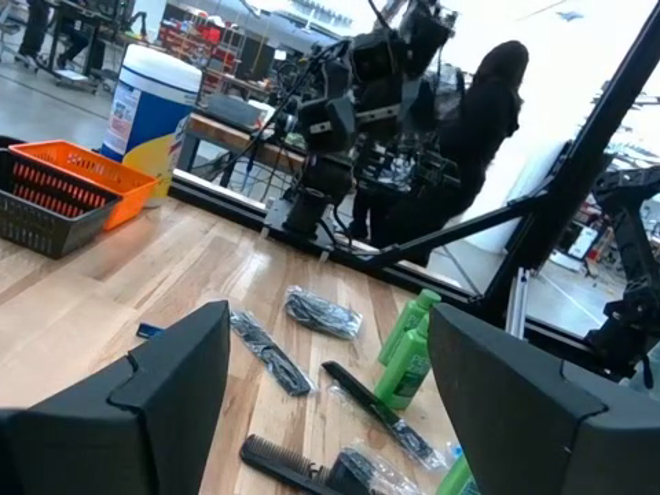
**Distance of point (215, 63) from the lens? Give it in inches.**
Roughly 126.0in.

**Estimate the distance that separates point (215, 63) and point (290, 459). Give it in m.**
Roughly 3.348m.

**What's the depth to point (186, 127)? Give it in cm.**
Roughly 66.6cm.

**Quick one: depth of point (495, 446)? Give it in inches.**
Roughly 3.2in.

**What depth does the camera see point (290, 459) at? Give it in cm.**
Roughly 32.0cm.

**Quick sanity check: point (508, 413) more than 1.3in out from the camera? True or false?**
True.

